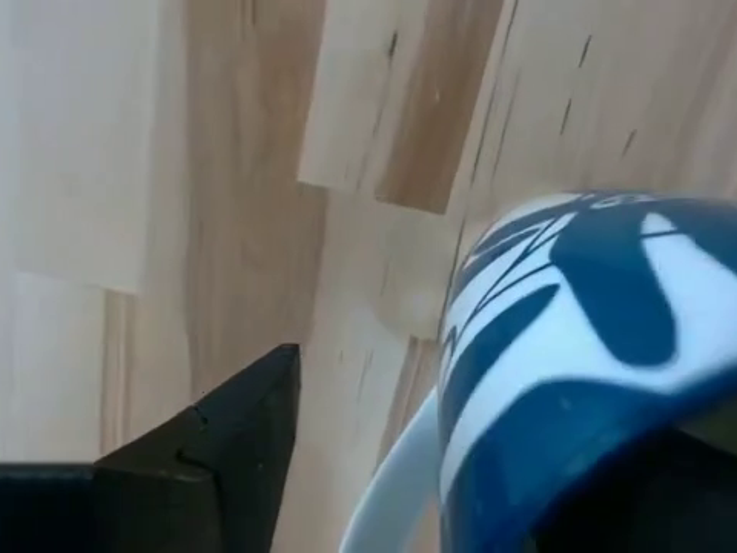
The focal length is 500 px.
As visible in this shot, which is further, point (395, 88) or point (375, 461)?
point (375, 461)

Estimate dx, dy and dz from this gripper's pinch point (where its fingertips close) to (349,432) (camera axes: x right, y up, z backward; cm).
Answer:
(-1.4, -3.4, -6.3)

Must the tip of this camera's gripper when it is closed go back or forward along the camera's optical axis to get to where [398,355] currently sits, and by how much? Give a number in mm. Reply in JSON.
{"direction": "forward", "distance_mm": 53}

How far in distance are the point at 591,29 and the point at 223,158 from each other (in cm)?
10.6

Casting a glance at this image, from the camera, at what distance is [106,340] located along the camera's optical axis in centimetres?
16.7

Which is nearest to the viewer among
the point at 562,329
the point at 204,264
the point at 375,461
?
the point at 562,329

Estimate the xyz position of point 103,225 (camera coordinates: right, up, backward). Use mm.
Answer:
(-83, 16, -154)

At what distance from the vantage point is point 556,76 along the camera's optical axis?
0.13 metres

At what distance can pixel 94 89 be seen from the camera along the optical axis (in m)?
0.14

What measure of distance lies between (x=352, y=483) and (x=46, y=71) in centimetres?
16.5

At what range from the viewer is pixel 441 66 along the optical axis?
134mm

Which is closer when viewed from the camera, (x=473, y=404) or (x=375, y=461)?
(x=473, y=404)

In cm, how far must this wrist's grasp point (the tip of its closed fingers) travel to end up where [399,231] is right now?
5.2

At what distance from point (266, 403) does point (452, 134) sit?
9.5 centimetres

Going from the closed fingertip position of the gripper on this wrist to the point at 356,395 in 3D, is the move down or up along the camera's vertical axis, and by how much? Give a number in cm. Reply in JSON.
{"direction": "down", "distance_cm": 2.0}

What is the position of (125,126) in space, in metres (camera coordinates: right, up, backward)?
(-0.072, 0.044, -0.144)

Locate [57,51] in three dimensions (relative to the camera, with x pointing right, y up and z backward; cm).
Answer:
(-8.8, 6.4, -13.8)

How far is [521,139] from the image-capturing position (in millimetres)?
139

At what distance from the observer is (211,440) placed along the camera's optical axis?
0.06 m

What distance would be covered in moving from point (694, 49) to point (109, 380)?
204 millimetres

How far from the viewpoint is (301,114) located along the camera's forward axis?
5.52 inches

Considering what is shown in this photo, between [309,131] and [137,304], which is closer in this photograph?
[309,131]

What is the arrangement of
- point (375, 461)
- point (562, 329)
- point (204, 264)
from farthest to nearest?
point (375, 461), point (204, 264), point (562, 329)

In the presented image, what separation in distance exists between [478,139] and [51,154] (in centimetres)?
12.7

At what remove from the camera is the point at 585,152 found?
0.458 feet

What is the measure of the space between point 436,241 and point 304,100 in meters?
0.06

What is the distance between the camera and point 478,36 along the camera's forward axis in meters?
0.13
